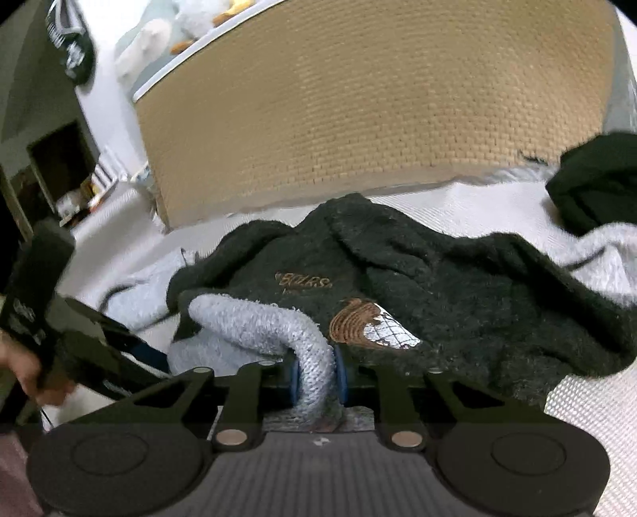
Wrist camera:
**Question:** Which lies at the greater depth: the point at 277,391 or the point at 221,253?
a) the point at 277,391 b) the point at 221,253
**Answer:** b

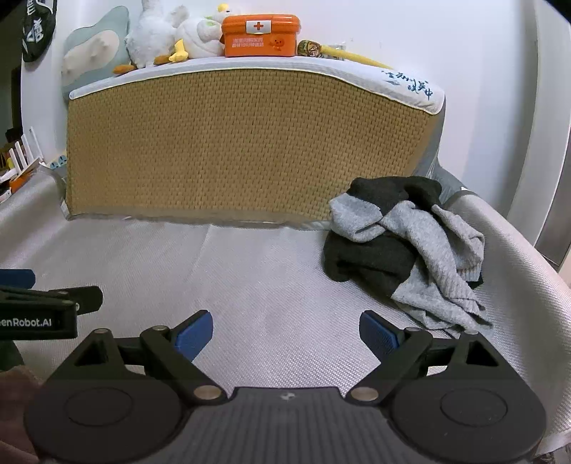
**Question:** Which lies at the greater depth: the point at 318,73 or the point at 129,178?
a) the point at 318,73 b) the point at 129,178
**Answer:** b

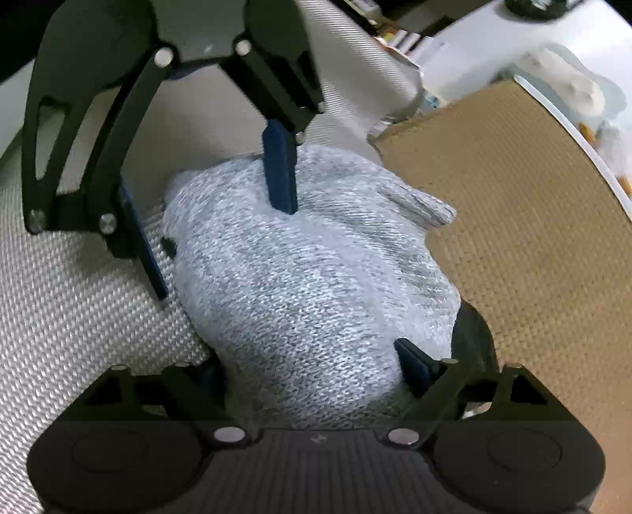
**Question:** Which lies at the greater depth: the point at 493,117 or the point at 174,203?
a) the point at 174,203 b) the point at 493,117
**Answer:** b

